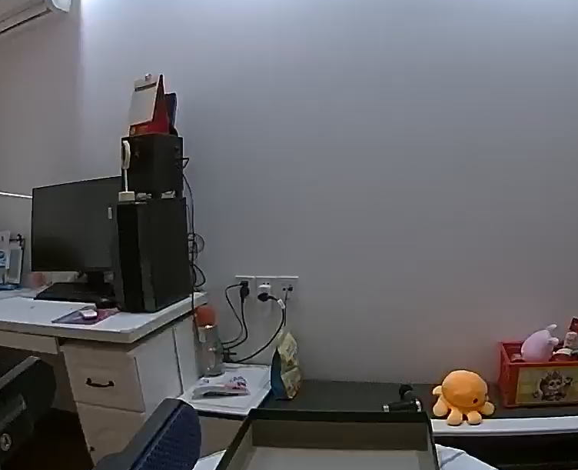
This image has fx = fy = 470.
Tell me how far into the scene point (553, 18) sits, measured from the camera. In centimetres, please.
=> 139.4 centimetres
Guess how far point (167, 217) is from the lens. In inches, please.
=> 64.0 inches
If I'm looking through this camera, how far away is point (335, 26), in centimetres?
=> 161.9 centimetres
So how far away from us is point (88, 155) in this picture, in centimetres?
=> 196.2 centimetres
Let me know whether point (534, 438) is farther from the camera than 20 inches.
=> yes
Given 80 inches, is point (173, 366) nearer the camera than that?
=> yes
